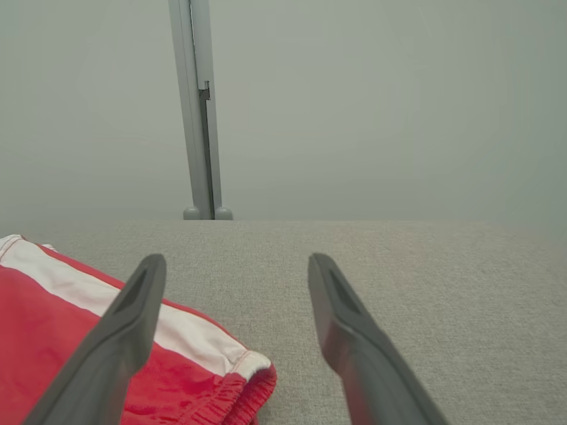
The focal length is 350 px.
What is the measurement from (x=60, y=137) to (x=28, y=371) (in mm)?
644

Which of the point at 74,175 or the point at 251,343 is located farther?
the point at 74,175

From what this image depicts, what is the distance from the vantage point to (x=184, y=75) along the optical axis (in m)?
0.663

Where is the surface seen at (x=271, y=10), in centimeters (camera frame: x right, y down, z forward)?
(-2.3, -34.3, 62.0)

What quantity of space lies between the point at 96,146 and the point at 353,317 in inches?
30.30

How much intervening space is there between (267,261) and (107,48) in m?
0.549

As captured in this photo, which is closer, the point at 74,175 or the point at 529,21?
the point at 529,21

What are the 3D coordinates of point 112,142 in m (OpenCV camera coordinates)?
(-0.360, -0.147, 0.708)

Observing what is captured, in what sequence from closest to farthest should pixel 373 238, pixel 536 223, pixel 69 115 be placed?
pixel 373 238 < pixel 69 115 < pixel 536 223

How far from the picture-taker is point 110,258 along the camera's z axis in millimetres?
347

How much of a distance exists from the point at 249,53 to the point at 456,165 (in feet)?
1.489

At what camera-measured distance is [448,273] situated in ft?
1.166

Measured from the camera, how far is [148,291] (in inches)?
3.28

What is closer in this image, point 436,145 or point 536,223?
point 436,145

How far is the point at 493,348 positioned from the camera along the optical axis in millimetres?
269

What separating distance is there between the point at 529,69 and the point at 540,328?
0.553 m

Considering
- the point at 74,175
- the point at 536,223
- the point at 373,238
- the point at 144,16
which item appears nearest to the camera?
the point at 373,238

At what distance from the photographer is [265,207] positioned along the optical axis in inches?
30.90

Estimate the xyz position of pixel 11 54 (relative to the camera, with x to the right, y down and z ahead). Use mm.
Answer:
(-524, -310, 623)

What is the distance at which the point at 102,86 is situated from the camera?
66.0cm

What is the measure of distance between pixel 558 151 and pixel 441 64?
28.9 cm

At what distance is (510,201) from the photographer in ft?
2.574

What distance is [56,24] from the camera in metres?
0.608
